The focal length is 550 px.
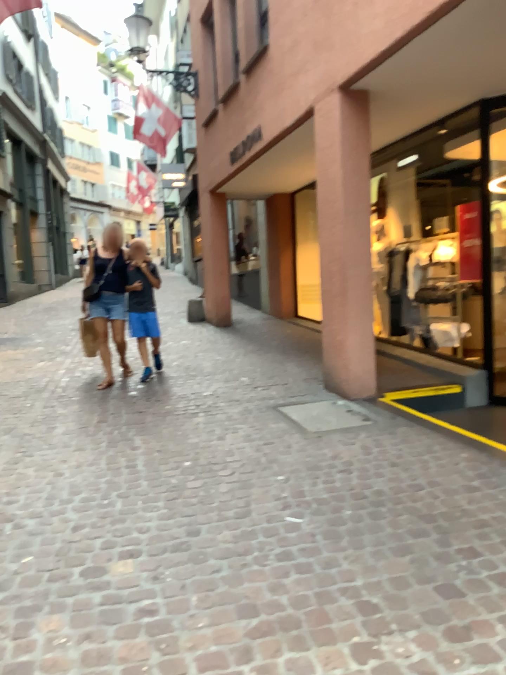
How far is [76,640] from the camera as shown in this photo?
1929mm

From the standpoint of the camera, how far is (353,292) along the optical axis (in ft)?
15.7

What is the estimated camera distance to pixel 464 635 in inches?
73.5

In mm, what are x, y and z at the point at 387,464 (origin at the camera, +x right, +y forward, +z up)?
(823, 3365, -813)

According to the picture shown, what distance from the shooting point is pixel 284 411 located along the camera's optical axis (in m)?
4.56

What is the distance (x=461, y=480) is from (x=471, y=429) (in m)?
1.64

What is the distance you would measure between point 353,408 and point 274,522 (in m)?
2.05

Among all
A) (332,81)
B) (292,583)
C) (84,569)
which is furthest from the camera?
(332,81)

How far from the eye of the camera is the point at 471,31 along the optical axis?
357 centimetres

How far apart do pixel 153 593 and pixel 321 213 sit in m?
3.45

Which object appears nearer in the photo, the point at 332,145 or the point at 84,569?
the point at 84,569

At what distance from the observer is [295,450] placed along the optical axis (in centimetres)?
366

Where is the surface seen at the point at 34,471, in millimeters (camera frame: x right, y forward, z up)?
(-1363, 3471, -888)

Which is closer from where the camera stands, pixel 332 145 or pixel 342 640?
pixel 342 640

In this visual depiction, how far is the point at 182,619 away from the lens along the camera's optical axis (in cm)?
202

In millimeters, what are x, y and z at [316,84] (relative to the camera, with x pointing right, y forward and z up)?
(569, 4902, 2173)

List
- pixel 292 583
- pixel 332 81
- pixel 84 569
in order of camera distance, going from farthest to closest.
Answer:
1. pixel 332 81
2. pixel 84 569
3. pixel 292 583

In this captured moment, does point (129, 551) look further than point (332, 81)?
No

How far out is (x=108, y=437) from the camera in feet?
13.3

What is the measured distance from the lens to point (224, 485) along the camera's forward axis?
3.16 meters

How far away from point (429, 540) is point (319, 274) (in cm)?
286

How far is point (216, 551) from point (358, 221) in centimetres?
315

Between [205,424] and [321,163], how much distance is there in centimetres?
245
